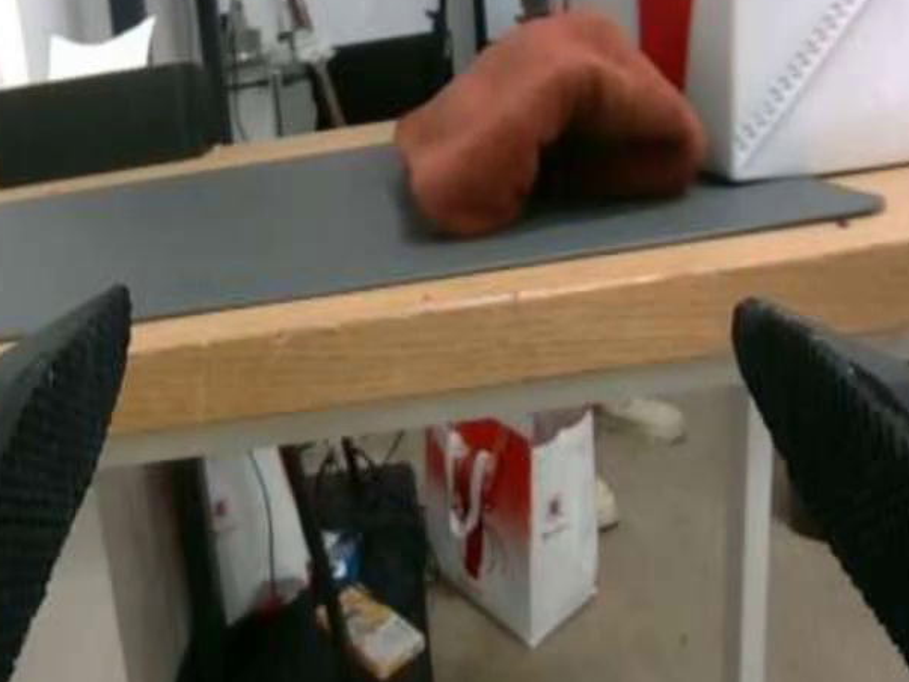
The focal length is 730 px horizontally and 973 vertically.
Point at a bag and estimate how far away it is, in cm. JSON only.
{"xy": [508, 485], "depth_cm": 129.5}
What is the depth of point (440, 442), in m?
1.437
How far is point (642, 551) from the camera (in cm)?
148.4
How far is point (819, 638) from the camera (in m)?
1.238
